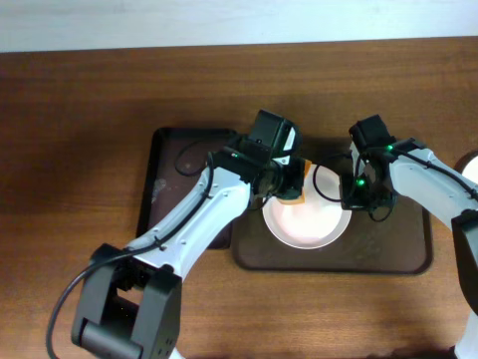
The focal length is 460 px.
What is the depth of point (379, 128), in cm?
75.3
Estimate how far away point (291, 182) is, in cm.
77.7
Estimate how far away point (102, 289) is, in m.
0.446
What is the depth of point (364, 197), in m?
0.823
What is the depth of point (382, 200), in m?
0.852
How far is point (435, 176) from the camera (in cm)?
59.0
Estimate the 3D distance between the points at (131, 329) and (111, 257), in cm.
7.7
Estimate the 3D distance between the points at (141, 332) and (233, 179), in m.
0.215
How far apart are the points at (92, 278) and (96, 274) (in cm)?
0.7
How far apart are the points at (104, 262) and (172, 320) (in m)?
0.090
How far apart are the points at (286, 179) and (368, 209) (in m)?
0.189
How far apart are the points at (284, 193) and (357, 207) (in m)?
0.147
